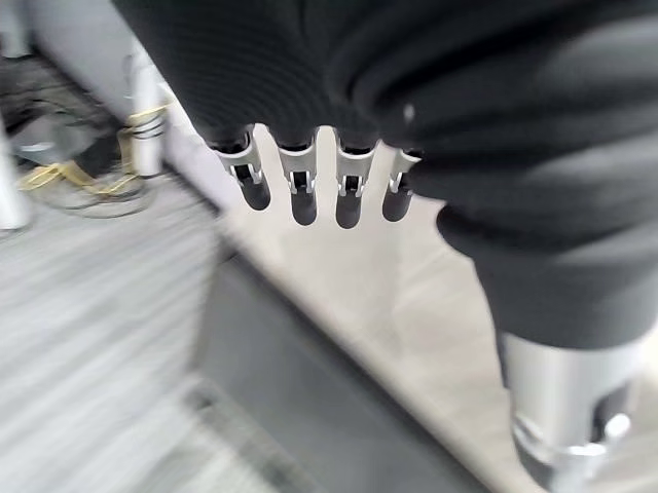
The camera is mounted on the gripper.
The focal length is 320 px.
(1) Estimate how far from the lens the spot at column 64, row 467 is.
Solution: 22 inches or so.
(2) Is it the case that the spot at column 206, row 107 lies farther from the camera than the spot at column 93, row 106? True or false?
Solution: false
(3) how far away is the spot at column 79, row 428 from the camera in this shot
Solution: It's roughly 24 inches from the lens.
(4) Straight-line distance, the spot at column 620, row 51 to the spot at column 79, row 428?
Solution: Just about 33 inches.
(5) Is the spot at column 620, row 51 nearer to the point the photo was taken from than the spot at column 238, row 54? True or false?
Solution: true
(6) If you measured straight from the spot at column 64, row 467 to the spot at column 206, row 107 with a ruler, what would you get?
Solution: Just about 30 inches.
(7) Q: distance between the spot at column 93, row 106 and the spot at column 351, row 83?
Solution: About 51 inches apart.
